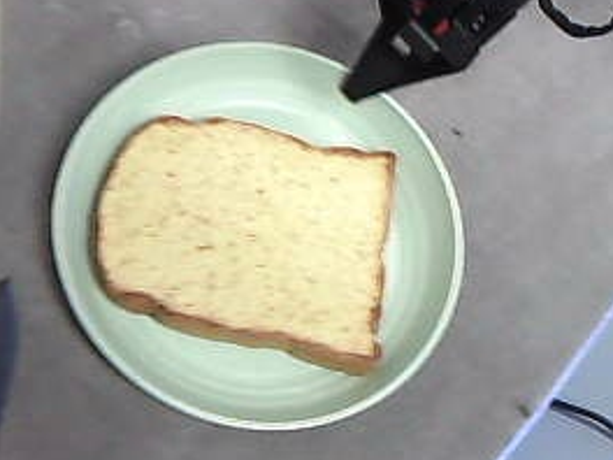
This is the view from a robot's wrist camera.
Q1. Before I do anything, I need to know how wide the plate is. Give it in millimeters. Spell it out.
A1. two hundred eleven millimetres

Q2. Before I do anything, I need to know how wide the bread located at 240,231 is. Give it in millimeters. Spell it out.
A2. one hundred forty-five millimetres

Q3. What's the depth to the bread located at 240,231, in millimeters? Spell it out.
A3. five hundred thirty-two millimetres

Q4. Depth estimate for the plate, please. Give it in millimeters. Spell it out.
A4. five hundred ninety-three millimetres

